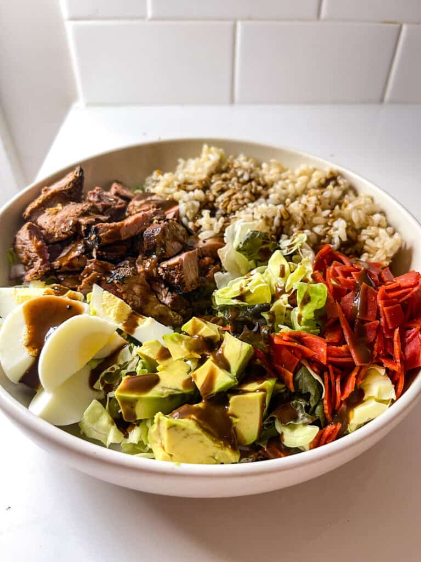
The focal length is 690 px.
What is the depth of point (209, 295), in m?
0.394
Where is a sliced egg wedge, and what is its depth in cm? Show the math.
Pixel: (125, 316)
Endpoints: (90, 296), (164, 344)
Size in pixels = √((164 - 90)² + (344 - 296)²) = 88 px
Actual size ≈ 4.5 cm
Distance from the camera = focal length · actual size / size in pixels = 690 · 4.5 / 88 = 35.3 cm
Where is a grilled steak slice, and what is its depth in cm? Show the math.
Pixel: (138, 294)
Endpoints: (112, 273), (177, 324)
Size in pixels = √((177 - 112)² + (324 - 273)²) = 83 px
Actual size ≈ 4.5 cm
Distance from the camera = focal length · actual size / size in pixels = 690 · 4.5 / 83 = 37.4 cm
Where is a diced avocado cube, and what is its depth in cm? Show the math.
Pixel: (187, 443)
Endpoints: (148, 431), (238, 459)
Size in pixels = √((238 - 148)² + (459 - 431)²) = 94 px
Actual size ≈ 4.0 cm
Distance from the camera = focal length · actual size / size in pixels = 690 · 4.0 / 94 = 29.4 cm
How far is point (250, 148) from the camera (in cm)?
47.4
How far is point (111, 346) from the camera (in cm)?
33.9
